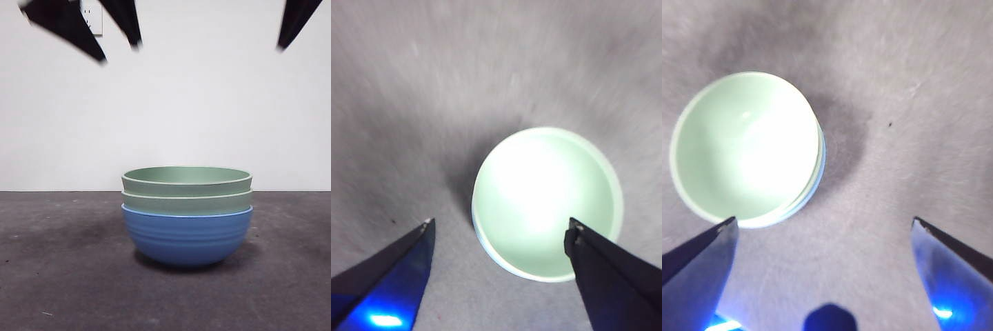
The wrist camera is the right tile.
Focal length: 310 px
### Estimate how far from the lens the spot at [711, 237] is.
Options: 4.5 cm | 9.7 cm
9.7 cm

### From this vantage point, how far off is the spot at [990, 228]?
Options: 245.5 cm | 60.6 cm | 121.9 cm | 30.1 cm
30.1 cm

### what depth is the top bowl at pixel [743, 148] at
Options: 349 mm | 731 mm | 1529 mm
349 mm

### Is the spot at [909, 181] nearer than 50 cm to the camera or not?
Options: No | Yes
Yes

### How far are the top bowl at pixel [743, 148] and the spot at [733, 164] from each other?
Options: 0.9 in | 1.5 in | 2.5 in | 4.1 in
0.9 in

